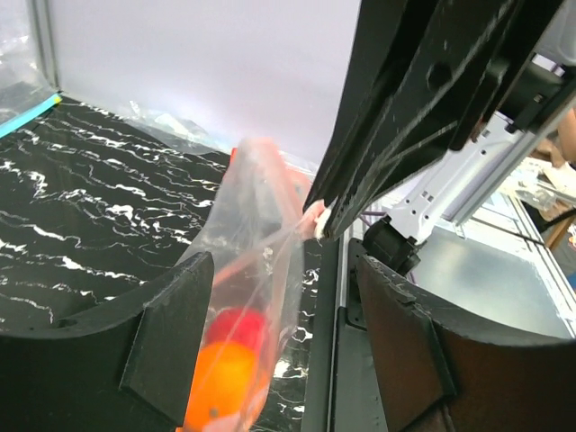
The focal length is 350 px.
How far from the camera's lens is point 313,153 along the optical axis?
821 mm

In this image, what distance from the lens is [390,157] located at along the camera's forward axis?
0.503 ft

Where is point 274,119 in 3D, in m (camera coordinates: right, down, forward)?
(-0.034, -0.223, 0.781)

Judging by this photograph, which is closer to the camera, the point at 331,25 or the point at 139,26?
the point at 331,25

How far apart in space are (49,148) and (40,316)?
344 millimetres

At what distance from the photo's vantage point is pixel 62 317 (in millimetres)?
429

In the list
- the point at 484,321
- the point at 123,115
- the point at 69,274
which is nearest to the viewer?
the point at 484,321

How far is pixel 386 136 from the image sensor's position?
143 mm

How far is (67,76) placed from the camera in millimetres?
796

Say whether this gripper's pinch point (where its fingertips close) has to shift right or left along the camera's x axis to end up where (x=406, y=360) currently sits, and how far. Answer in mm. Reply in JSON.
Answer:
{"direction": "right", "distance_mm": 33}

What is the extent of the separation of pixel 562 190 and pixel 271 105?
3.325ft

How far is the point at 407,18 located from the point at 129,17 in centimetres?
74.3

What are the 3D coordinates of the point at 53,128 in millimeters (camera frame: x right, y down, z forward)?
(-452, -175, 665)

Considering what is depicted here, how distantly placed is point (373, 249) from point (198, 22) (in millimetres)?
544

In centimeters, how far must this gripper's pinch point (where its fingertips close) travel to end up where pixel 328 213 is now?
3.1

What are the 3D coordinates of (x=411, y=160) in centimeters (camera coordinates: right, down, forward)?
(6.3, -3.0, 18.0)

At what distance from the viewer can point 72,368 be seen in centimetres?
5.4

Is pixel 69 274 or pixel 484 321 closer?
pixel 484 321

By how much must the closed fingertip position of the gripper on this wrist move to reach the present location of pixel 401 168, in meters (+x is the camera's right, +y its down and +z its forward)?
(0.059, -0.045, 0.029)

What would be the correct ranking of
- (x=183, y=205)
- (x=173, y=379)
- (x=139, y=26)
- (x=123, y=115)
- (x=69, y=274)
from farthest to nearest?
(x=123, y=115) > (x=139, y=26) > (x=183, y=205) > (x=69, y=274) > (x=173, y=379)

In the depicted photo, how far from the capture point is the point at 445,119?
164 mm

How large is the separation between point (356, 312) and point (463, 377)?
53.0 cm

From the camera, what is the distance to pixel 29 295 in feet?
1.424

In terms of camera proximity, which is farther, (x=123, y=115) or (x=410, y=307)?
(x=123, y=115)

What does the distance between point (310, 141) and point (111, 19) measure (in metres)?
0.478

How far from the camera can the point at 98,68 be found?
0.771 metres

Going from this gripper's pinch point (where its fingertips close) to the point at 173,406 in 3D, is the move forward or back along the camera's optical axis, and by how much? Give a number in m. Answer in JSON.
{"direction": "back", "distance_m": 0.047}
